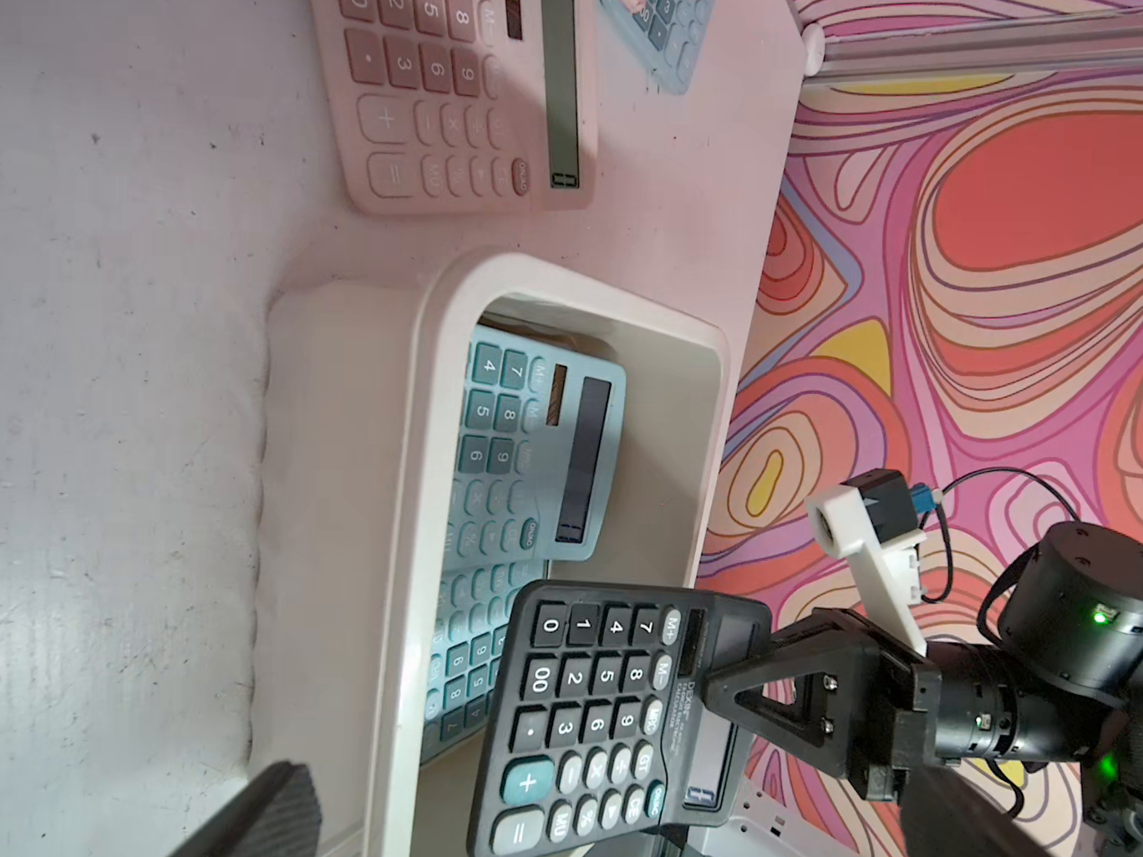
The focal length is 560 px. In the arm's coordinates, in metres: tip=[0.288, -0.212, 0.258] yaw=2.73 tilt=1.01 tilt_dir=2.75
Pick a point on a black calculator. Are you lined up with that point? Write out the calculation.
Black calculator: pixel (612, 756)
Where the gripper would land if lowered straight down: (92, 469)
Offset right in the image ≈ 0.108 m
Offset up in the image ≈ -0.153 m
Image right, in the arm's axes = (cos(yaw), sin(yaw)) = (cos(2.73), sin(2.73)) = (-0.916, 0.400)
Image up, in the arm's axes = (-sin(yaw), cos(yaw)) = (-0.400, -0.916)
Move = offset right × image right + offset up × image up = 0.108 × (-0.916, 0.400) + (-0.153) × (-0.400, -0.916) = (-0.038, 0.183) m
New position = tip + move = (0.288, -0.212) + (-0.038, 0.183) = (0.250, -0.029) m
Distance to move = √((-0.038)² + 0.183²) = 0.187 m
Lined up (within 0.02 m)? 0.187 ≥ 0.02, so no
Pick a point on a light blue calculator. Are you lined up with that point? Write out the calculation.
Light blue calculator: pixel (545, 398)
Where the gripper would land if lowered straight down: (92, 469)
Offset right in the image ≈ 0.174 m
Offset up in the image ≈ -0.009 m, ignoring height (the point only appears above the landing spot because of the viewpoint)
Image right, in the arm's axes = (cos(yaw), sin(yaw)) = (cos(2.73), sin(2.73)) = (-0.916, 0.400)
Image up, in the arm's axes = (-sin(yaw), cos(yaw)) = (-0.400, -0.916)
Move = offset right × image right + offset up × image up = 0.174 × (-0.916, 0.400) + (-0.009) × (-0.400, -0.916) = (-0.156, 0.078) m
New position = tip + move = (0.288, -0.212) + (-0.156, 0.078) = (0.132, -0.134) m
Distance to move = √((-0.156)² + 0.078²) = 0.174 m
Lined up (within 0.02 m)? 0.174 ≥ 0.02, so no
